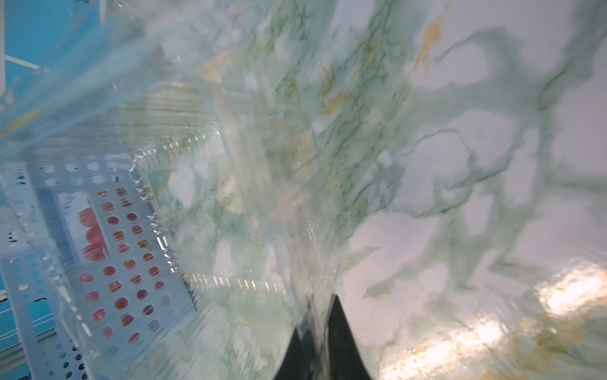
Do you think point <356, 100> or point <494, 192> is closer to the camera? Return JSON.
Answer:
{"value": "point <494, 192>"}
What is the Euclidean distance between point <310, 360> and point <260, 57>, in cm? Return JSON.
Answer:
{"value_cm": 16.0}
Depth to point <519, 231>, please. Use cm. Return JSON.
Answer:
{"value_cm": 9.3}
